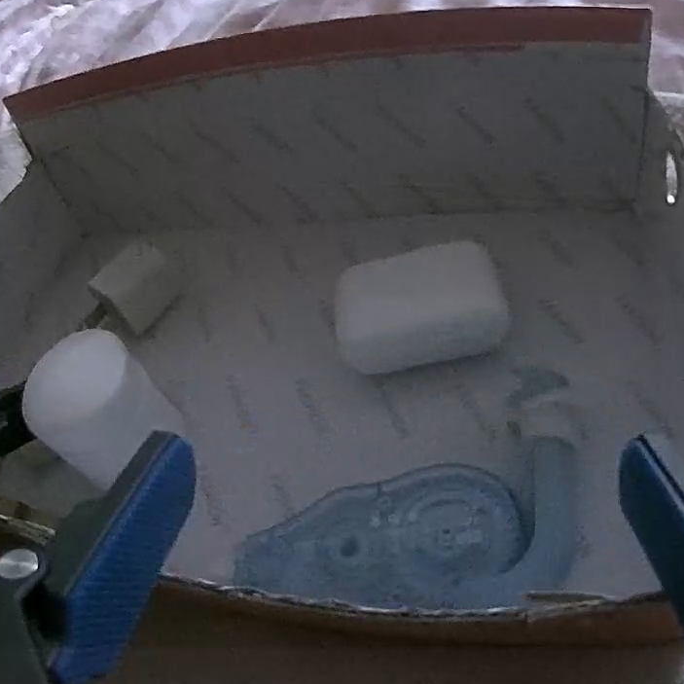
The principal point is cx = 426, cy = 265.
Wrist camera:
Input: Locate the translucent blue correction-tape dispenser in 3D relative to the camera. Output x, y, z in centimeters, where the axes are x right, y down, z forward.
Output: (0.4, 6.6, 14.4)
